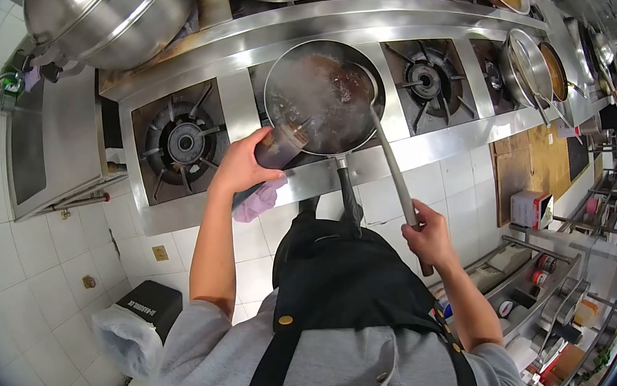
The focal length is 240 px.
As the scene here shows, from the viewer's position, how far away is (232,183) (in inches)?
14.95

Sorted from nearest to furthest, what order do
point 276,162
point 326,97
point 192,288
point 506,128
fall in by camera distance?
point 192,288 → point 276,162 → point 326,97 → point 506,128

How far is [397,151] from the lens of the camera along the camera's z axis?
66.7cm

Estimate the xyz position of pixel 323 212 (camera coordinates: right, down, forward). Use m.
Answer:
(0.086, 0.108, 1.360)

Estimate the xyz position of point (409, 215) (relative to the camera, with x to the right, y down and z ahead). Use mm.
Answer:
(185, 43, 419)

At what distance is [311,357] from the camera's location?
0.618 feet

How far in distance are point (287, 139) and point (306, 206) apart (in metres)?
0.957

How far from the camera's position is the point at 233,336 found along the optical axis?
22.8cm

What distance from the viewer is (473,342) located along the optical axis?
0.294 meters

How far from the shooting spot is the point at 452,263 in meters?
0.348

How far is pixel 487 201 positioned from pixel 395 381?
182.1 centimetres

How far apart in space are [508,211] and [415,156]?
158.0 cm

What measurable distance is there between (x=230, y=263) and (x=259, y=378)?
0.807 ft

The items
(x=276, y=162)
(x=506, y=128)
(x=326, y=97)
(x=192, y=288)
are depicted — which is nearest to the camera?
(x=192, y=288)

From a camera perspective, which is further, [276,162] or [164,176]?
[164,176]

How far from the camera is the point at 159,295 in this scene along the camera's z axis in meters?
1.244

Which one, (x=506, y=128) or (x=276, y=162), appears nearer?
(x=276, y=162)

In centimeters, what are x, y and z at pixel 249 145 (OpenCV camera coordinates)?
(-10.0, -7.9, 39.7)

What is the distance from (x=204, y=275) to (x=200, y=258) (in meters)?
0.029

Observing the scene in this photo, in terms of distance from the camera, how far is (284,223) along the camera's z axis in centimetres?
134.2

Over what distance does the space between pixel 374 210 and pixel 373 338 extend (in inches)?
49.96

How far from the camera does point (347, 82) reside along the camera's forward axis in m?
0.554
